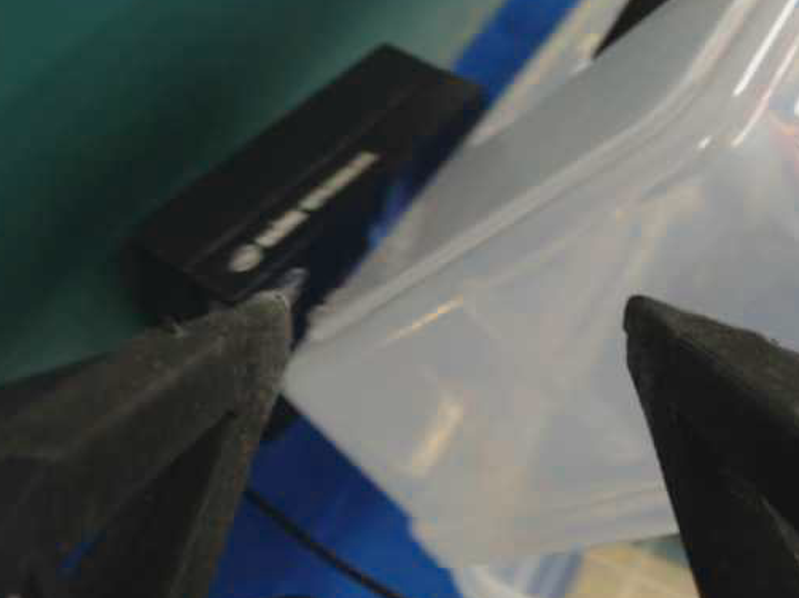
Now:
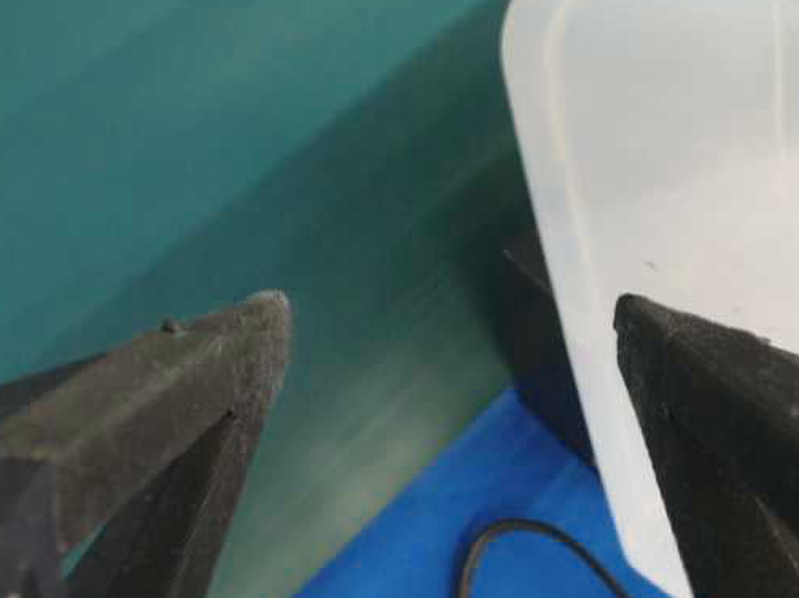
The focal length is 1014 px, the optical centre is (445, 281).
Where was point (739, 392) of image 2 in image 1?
on the gripper
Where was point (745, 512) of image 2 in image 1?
on the gripper
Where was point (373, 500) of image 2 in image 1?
hidden
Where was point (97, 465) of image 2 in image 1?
on the gripper
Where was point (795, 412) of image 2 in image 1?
on the gripper
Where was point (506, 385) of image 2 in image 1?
hidden
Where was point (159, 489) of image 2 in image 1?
on the gripper
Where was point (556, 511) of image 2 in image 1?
hidden
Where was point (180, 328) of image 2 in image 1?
on the gripper
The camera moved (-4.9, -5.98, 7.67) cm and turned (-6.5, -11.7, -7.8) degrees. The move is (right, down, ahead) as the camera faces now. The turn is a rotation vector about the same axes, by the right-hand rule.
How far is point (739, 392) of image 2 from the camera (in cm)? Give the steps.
In image 1: it moves with the camera, so can't triangulate
Depth by eye ≈ 11.3 cm
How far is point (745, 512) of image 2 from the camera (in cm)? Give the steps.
In image 1: it moves with the camera, so can't triangulate
Depth by eye ≈ 13.1 cm
